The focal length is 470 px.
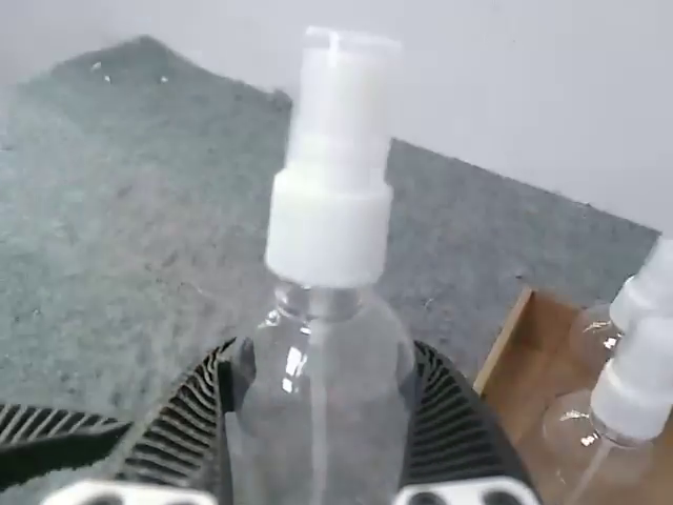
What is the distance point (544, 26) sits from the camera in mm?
474

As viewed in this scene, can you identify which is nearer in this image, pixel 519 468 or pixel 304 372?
pixel 519 468

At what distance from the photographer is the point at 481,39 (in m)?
0.511

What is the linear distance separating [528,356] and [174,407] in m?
0.354

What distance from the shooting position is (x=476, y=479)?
79 millimetres

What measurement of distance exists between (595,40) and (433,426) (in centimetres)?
49.1

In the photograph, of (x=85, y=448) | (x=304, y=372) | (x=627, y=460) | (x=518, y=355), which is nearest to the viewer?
(x=304, y=372)

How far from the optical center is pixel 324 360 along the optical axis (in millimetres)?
106

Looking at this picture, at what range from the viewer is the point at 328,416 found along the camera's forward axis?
108mm

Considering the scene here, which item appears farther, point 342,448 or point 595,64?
point 595,64

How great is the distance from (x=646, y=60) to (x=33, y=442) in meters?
0.546

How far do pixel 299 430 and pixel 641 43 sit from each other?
50.2 cm

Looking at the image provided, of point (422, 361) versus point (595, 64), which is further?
point (595, 64)

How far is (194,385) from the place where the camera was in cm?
10.4

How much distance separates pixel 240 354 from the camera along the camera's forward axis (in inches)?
4.51

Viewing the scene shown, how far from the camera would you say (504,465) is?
83 mm

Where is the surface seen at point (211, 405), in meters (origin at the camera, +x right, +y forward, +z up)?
(-0.028, 0.099, -0.032)

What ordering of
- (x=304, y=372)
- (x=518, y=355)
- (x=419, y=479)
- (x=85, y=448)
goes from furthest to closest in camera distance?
(x=518, y=355) > (x=85, y=448) > (x=304, y=372) > (x=419, y=479)

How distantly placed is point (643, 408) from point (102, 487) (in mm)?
260

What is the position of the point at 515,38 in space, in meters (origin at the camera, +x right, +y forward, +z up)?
(0.176, 0.493, 0.222)

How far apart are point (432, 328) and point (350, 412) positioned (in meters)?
0.321

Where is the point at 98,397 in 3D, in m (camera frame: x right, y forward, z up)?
(-0.184, 0.354, -0.107)

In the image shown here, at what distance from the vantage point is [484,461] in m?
0.085
